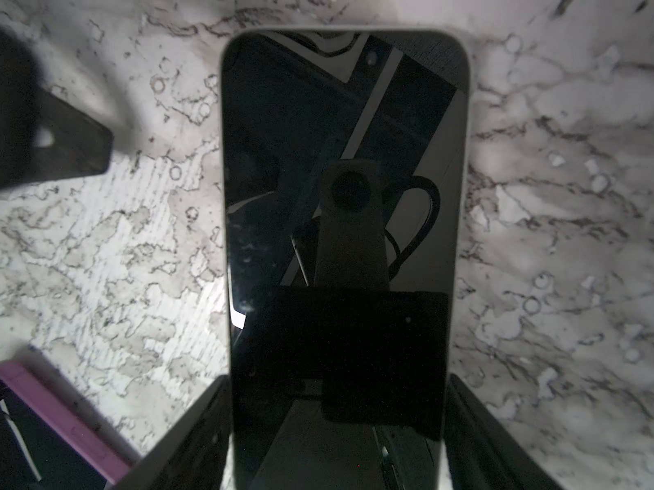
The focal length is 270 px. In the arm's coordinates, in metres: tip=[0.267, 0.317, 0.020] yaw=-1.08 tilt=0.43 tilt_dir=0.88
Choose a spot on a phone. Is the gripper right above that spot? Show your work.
Phone: pixel (27, 444)
Going straight down, the gripper lands at: (336, 392)
Error right in the image ≈ -0.136 m
Error up in the image ≈ -0.035 m
Image right, in the arm's axes = (cos(yaw), sin(yaw)) = (cos(-1.08), sin(-1.08)) = (0.471, -0.882)
Image up, in the arm's axes = (-sin(yaw), cos(yaw)) = (0.882, 0.471)
Move = error right · image right + error up · image up = -0.136 · (0.471, -0.882) + (-0.035) · (0.882, 0.471) = (-0.095, 0.103) m
Target = tip + move = (0.267, 0.317) + (-0.095, 0.103) = (0.172, 0.420) m
Distance to move = √((-0.095)² + 0.103²) = 0.140 m
Lined up (within 0.02 m)? 0.140 ≥ 0.02, so no
